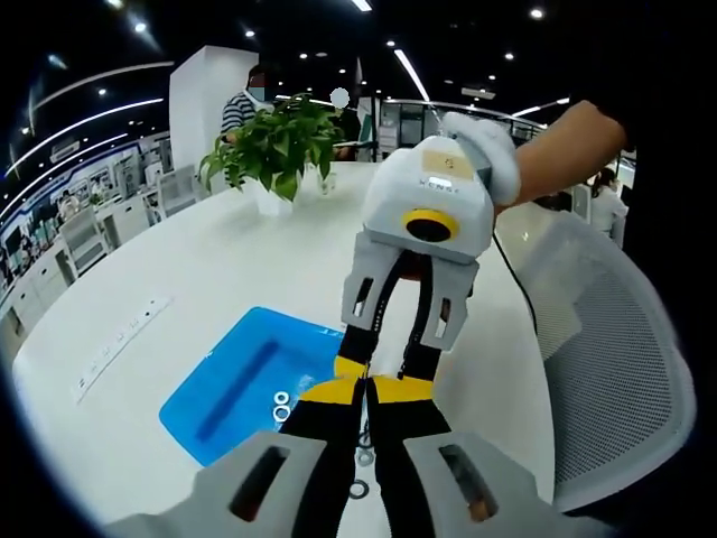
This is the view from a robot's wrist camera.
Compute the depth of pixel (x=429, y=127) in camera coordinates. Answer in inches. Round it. approximately 198 in
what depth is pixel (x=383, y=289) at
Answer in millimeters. approximately 159 mm
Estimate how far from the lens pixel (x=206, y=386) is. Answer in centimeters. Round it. approximately 17 cm
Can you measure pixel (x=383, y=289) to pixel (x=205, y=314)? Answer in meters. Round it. approximately 0.29 m
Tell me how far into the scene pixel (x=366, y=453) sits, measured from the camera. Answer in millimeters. approximately 158 mm
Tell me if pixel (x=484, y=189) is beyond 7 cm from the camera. yep
